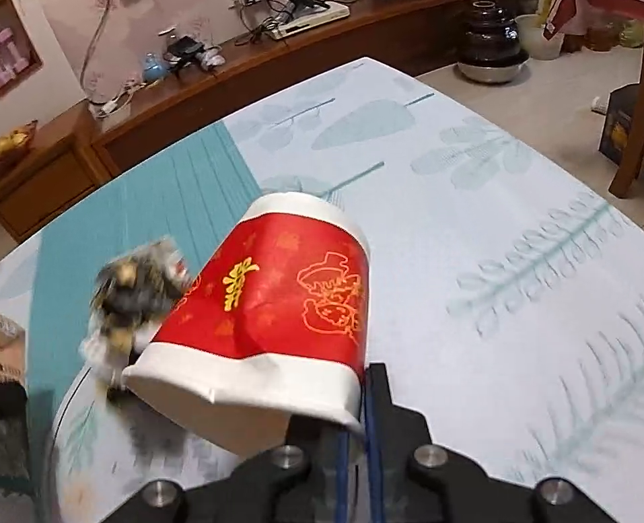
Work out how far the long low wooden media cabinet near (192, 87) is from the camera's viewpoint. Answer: 1383 millimeters.
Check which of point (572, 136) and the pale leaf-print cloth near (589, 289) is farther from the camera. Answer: Point (572, 136).
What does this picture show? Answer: A black gripper is at a tilted red and white paper cup over a table with a pale leaf-patterned cover, with wooden furniture in the background.
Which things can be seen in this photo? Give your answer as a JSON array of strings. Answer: ["paper cup", "black gripper", "leaf-patterned table cover", "clear plastic packet with dark contents", "low wooden cabinet", "cables", "dark rounded pot"]
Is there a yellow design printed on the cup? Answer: Yes, the cup has a yellow design on its red band.
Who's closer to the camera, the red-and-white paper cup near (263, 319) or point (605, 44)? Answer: The red-and-white paper cup near (263, 319).
